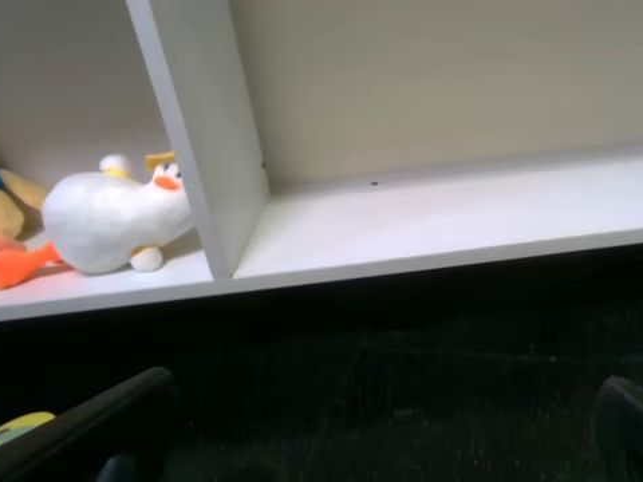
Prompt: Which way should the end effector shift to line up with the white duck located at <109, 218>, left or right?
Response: left

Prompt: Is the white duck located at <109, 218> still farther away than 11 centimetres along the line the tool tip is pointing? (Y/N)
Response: Y

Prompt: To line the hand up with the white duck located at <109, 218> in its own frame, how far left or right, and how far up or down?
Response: 20.4 centimetres to the left and 5.8 centimetres down

